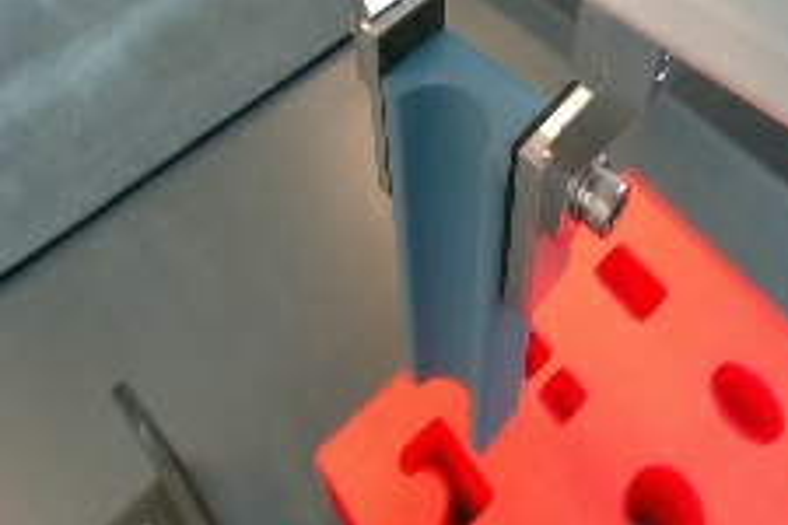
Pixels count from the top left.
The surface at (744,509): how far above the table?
4.9 centimetres

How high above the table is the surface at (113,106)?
3.4 centimetres

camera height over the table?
29.3 centimetres

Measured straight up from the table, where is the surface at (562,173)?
21.5 centimetres

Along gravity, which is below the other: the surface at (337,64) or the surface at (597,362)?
The surface at (337,64)

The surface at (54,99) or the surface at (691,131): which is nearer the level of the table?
The surface at (691,131)

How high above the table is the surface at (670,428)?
4.9 centimetres

